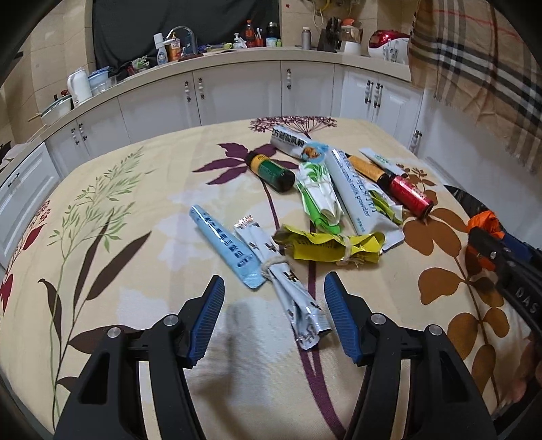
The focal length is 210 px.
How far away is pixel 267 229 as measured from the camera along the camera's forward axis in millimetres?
177

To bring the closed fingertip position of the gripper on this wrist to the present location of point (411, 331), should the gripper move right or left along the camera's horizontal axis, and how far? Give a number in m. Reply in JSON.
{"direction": "right", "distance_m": 0.060}

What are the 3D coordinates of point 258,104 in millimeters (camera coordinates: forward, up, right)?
(948, 642, -80)

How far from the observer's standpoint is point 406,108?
555mm

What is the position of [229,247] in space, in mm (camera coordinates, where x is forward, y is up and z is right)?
(151, -15, -33)

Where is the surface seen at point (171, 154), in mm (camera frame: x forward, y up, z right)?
(290, 117, -164)

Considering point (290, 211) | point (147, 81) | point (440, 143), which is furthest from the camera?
point (147, 81)

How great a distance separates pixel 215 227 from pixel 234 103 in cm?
100.4

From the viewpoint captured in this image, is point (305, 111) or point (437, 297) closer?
point (437, 297)

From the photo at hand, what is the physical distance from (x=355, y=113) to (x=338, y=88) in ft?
0.67

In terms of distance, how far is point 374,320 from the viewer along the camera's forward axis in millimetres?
72

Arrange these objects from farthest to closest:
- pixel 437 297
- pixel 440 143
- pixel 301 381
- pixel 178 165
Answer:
pixel 440 143 > pixel 178 165 > pixel 437 297 > pixel 301 381

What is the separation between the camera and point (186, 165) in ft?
0.85

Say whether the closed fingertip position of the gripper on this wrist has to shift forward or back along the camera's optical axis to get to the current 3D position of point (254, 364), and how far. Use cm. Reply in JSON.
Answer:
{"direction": "back", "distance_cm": 2.6}

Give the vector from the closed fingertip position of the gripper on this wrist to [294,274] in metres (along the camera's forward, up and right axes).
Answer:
(0.017, 0.000, 0.015)

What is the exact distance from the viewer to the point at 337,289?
0.323 feet

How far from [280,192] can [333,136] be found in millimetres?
177

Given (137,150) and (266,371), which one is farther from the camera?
(137,150)

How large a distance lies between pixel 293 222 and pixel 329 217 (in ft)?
0.11

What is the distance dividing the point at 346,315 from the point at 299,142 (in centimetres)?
21.6

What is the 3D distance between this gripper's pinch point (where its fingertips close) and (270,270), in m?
0.009

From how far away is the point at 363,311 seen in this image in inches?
3.18

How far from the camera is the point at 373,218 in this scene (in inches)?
6.17

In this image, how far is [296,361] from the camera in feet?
0.34

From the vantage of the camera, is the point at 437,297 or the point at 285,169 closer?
the point at 437,297

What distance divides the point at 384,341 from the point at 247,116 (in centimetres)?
113.8

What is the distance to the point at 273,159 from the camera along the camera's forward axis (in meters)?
0.26
